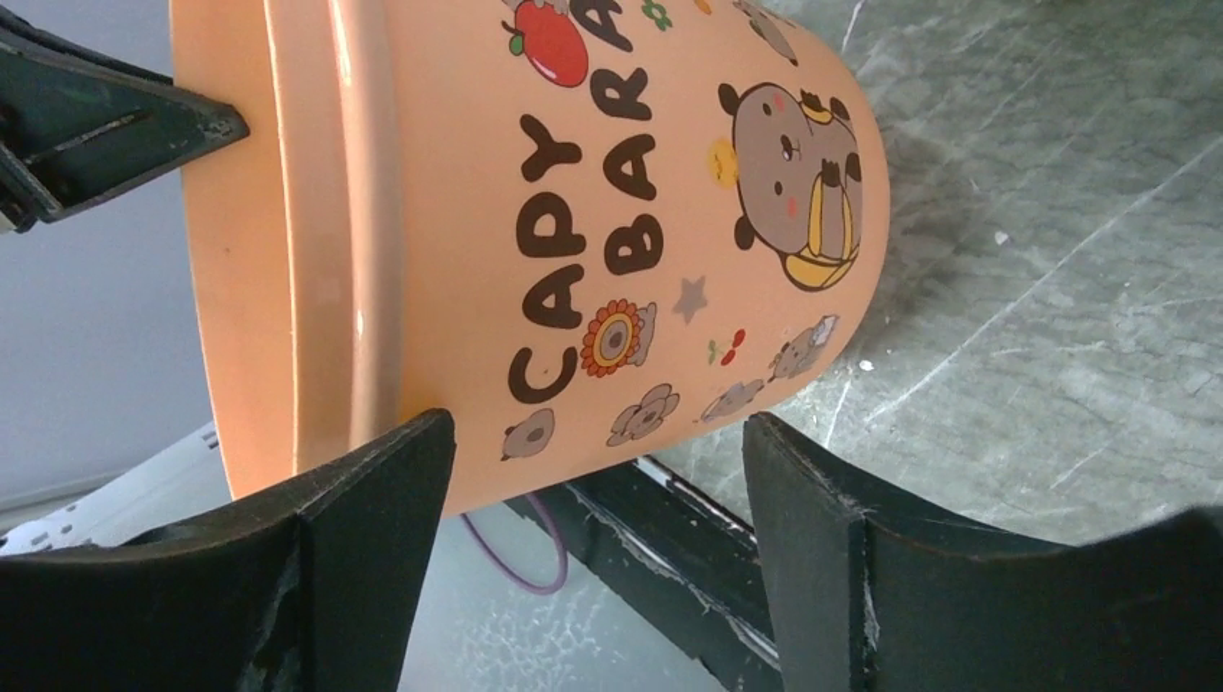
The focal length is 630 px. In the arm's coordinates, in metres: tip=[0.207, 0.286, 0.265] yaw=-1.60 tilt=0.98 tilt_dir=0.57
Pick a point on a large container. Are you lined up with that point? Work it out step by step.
Large container: pixel (537, 222)
Where the gripper would land, going straight down: (916, 335)
Error right in the image: about -0.011 m
Error up in the image: about 0.047 m
Image right, in the arm's axes = (cos(yaw), sin(yaw)) = (cos(-1.60), sin(-1.60)) = (-0.029, -1.000)
Image up, in the arm's axes = (-sin(yaw), cos(yaw)) = (1.000, -0.029)
Move = error right * image right + error up * image up = -0.011 * (-0.029, -1.000) + 0.047 * (1.000, -0.029) = (0.047, 0.010) m
Goal = tip + move = (0.207, 0.286) + (0.047, 0.010) = (0.254, 0.296) m
Distance to move = sqrt(0.047^2 + 0.010^2) = 0.048 m
Lined up (within 0.02 m)? 0.048 >= 0.02, so no
